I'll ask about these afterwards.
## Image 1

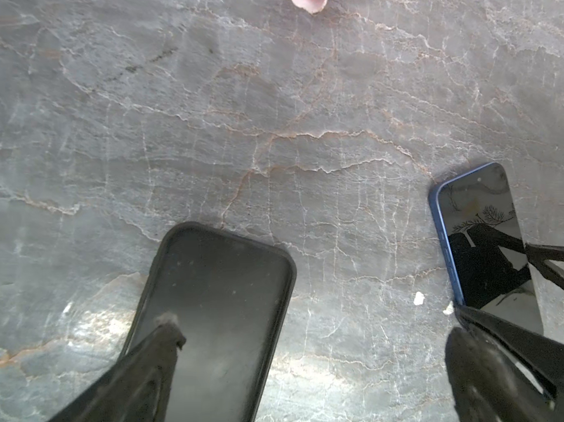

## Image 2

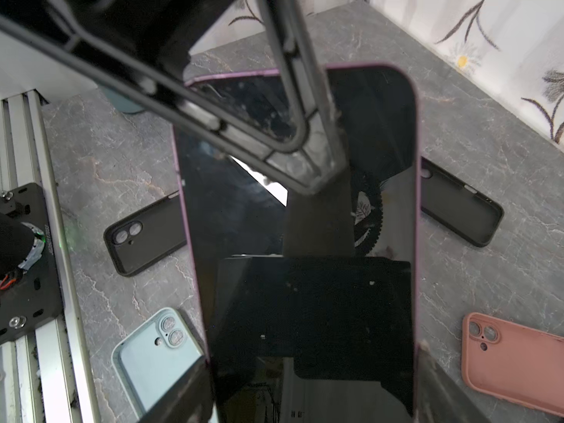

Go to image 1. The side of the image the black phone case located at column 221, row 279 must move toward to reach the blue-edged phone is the right.
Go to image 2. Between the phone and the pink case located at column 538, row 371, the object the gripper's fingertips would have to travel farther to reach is the pink case.
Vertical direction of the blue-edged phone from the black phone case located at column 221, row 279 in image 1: up
